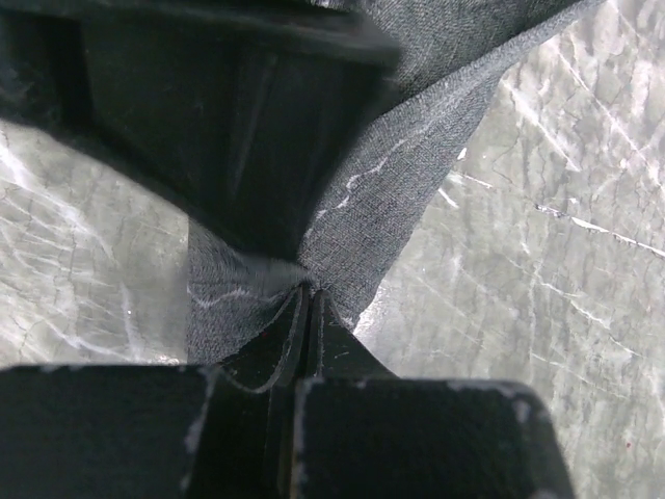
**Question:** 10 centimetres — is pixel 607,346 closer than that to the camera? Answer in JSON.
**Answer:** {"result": false}

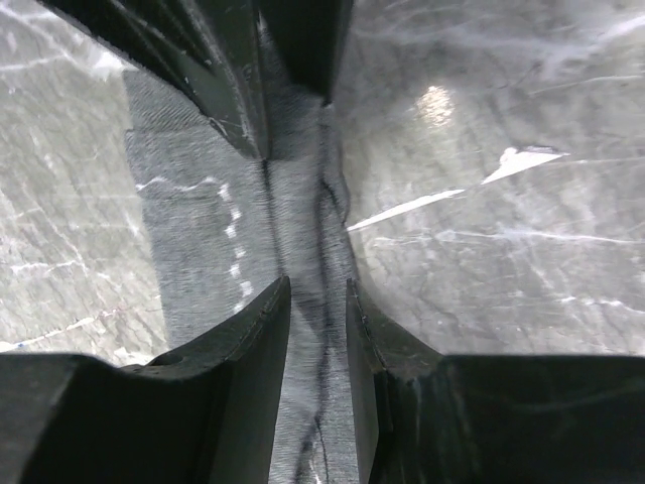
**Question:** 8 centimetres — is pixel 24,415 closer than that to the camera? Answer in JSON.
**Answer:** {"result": true}

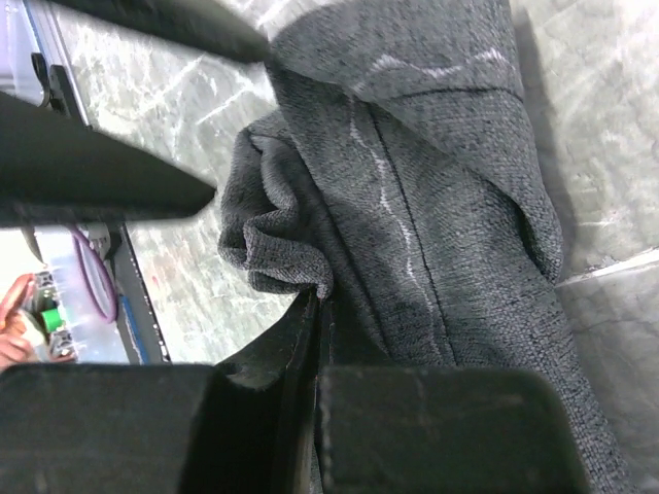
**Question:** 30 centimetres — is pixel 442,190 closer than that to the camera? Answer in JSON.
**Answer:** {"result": true}

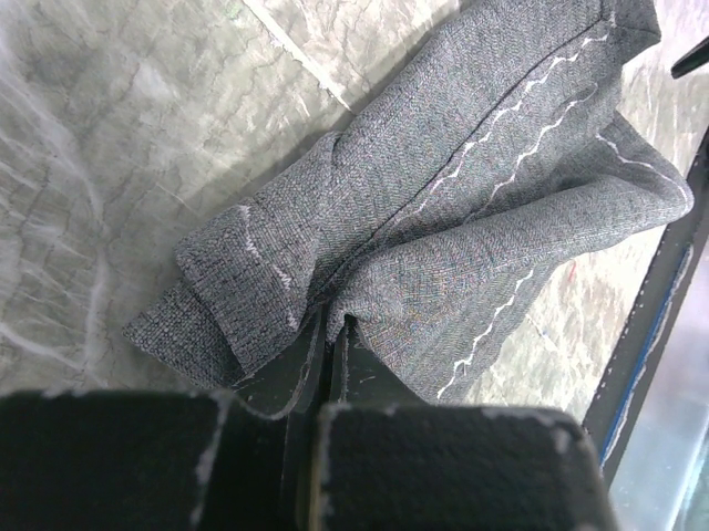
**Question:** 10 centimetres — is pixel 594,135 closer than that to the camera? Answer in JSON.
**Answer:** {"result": false}

